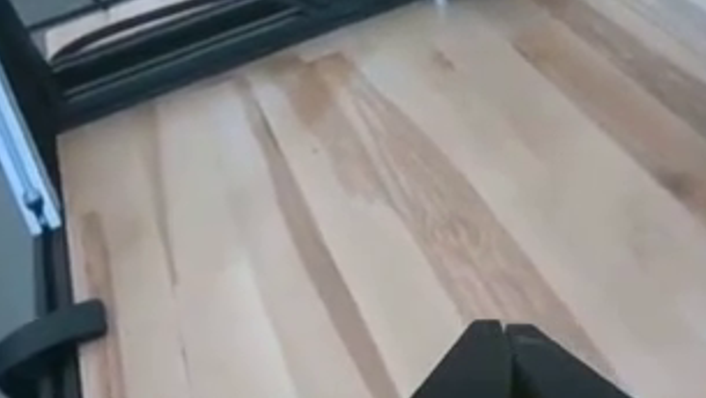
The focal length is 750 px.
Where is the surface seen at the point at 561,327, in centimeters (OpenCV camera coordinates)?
(9.9, 6.1, 34.7)

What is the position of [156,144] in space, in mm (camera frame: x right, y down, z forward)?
(-134, -37, 540)

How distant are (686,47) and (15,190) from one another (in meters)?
0.445

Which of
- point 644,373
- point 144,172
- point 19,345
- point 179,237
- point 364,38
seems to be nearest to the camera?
point 644,373

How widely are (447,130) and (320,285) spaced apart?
0.138 metres

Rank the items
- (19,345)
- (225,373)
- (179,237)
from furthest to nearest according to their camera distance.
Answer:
(179,237) > (19,345) > (225,373)

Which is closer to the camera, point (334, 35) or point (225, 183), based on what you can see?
point (225, 183)

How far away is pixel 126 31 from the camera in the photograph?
25.48 inches

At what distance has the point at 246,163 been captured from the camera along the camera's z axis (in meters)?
0.499

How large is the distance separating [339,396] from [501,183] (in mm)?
157

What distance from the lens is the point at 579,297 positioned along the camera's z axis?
0.357 m

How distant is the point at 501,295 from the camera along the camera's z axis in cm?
37.0

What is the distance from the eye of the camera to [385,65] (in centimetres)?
54.6

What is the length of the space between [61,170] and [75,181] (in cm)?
2.3

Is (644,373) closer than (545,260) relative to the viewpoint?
Yes

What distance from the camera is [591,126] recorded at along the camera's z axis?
44.7 cm

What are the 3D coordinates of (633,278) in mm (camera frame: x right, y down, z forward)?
(138, 39, 357)

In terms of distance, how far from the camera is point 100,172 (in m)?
0.531

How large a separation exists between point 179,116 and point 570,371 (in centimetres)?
50.5

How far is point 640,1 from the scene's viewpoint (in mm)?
536

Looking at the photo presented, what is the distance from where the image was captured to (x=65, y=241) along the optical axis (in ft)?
1.589

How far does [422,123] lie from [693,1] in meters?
0.222
